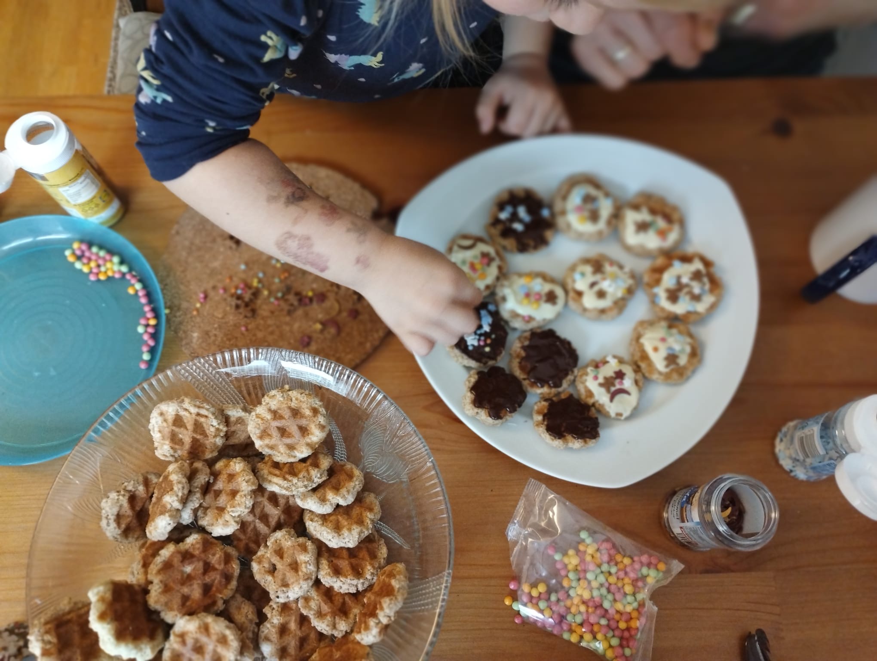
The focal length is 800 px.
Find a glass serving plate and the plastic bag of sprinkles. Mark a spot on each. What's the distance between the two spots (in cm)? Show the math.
Glass serving plate: pixel (247, 383), depth ≈ 56.2 cm
Plastic bag of sprinkles: pixel (583, 578), depth ≈ 57.7 cm
Difference across the image ≈ 27.6 cm
Depth difference = 57.7 − 56.2 = 1.5 cm
Straight-line distance = √(difference across the image² + depth difference²) = √(27.6² + 1.5²) = 27.6 cm
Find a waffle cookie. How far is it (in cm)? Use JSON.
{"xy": [192, 578], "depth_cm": 50.3}
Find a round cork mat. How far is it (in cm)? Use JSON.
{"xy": [265, 288], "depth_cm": 61.9}
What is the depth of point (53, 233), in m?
0.605
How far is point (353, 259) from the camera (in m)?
0.544
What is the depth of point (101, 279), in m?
0.599
